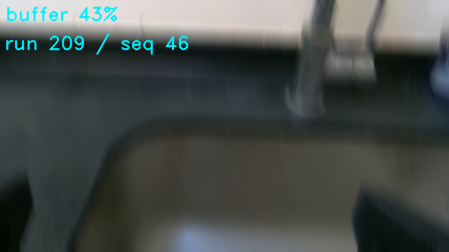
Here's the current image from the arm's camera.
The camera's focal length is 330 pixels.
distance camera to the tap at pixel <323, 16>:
363 millimeters
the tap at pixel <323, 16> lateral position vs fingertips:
136 millimeters right
